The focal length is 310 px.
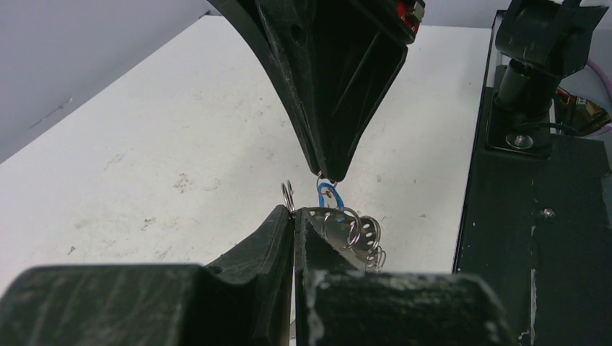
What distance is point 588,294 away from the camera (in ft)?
0.890

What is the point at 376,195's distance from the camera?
37.4 centimetres

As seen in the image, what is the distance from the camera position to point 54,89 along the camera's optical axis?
0.611 m

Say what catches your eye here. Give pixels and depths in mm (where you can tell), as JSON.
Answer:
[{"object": "black mount", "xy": [531, 217], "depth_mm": 326}, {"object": "plate", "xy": [339, 230]}, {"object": "blue key", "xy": [328, 194]}]

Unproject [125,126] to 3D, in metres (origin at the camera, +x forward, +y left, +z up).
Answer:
(0.545, 0.313, 0.089)

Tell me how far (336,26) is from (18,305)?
0.466 feet

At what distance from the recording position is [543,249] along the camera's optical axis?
0.303 m

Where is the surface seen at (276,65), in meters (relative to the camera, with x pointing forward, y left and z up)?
(0.153, 0.014, 0.055)

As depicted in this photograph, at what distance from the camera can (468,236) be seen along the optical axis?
1.060 ft

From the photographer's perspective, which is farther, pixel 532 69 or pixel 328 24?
pixel 532 69

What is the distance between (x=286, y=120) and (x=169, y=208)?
214mm

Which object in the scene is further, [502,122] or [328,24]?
[502,122]

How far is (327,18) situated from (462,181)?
0.306 metres

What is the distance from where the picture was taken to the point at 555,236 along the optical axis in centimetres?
31.0

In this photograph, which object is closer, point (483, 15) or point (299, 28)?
point (299, 28)

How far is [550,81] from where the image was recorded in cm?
37.6

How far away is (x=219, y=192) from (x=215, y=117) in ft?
0.560

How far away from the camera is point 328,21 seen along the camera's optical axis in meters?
0.136
